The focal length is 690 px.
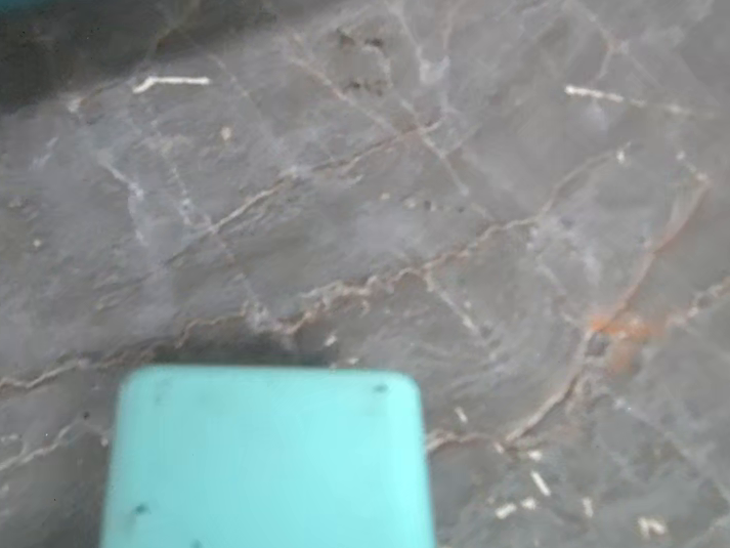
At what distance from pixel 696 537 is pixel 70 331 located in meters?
0.105

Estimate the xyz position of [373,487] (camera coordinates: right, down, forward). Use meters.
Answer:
(0.000, 0.024, 0.086)

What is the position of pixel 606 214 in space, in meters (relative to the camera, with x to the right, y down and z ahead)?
(0.043, -0.010, 0.135)

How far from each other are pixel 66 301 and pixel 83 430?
0.021 meters

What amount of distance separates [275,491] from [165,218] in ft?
0.180

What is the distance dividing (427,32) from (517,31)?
19mm

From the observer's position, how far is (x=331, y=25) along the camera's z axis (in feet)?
0.452

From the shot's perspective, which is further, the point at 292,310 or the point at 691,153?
the point at 691,153

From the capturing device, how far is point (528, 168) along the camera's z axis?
5.31 inches

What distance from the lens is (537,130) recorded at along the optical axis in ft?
0.453

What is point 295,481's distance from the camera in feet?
0.276

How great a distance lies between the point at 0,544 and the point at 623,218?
11.8cm

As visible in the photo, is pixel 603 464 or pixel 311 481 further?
pixel 603 464

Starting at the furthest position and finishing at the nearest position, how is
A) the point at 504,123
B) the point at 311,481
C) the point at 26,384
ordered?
the point at 504,123 > the point at 26,384 > the point at 311,481

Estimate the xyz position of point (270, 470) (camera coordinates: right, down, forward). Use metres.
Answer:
(-0.012, 0.022, 0.084)

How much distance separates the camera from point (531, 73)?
142mm

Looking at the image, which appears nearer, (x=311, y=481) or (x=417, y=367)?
(x=311, y=481)

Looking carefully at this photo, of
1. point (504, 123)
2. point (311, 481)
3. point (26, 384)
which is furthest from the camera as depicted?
point (504, 123)

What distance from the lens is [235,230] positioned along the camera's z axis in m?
0.121

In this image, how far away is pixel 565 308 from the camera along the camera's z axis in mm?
127

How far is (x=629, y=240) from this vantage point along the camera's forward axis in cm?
13.4

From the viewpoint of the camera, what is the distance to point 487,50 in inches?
5.60
